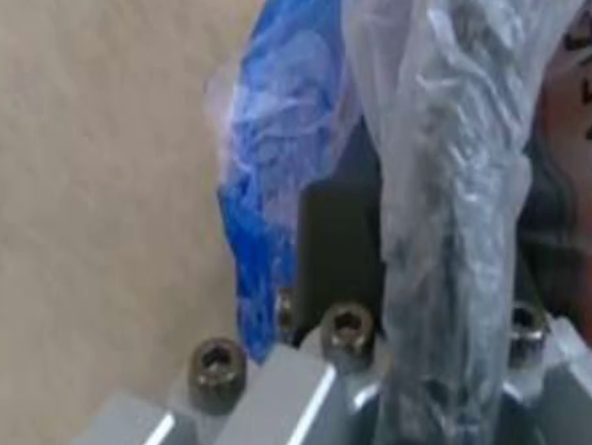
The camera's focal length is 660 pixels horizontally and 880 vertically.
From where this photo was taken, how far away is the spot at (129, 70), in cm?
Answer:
About 34.6 cm.
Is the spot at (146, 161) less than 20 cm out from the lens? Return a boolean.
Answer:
False
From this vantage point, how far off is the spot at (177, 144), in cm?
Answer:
About 34.9 cm.
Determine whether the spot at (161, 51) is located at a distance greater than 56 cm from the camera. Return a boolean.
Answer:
False
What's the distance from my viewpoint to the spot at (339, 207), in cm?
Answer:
About 12.3 cm.
